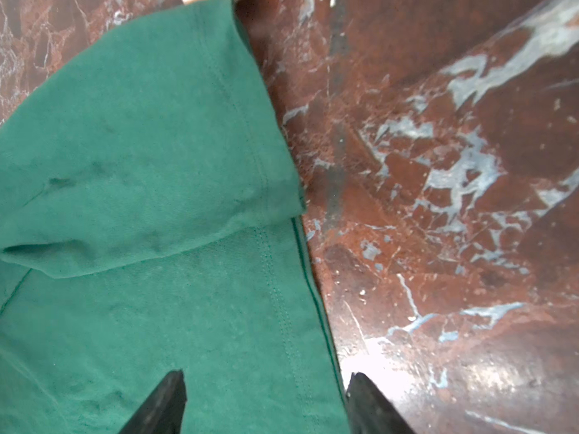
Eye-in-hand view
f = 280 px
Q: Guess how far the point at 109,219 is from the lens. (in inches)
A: 7.2 inches.
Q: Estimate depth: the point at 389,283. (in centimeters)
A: 13.8 centimeters.
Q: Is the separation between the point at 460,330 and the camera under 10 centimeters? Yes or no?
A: No.
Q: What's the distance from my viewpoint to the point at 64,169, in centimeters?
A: 19.2 centimeters.
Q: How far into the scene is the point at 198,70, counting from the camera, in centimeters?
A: 14.4 centimeters.
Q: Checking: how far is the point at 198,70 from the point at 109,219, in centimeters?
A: 11.4 centimeters.
